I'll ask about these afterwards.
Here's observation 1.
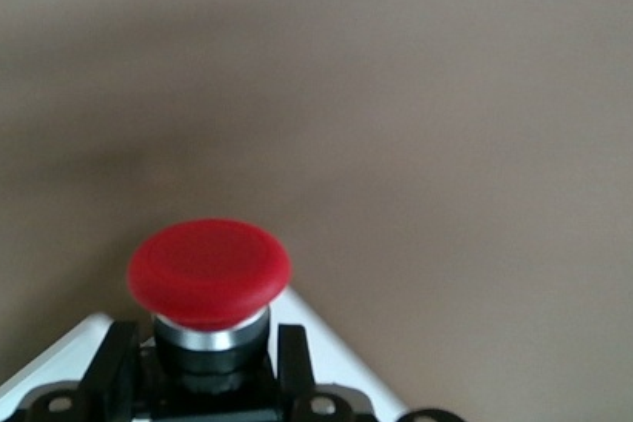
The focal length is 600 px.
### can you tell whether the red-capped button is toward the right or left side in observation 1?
left

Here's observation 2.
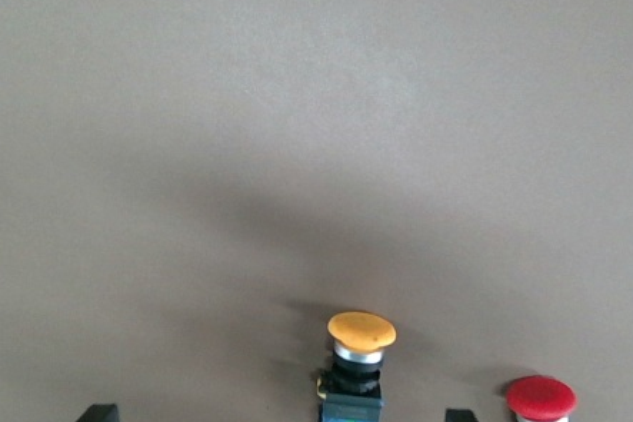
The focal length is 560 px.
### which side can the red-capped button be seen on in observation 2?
right

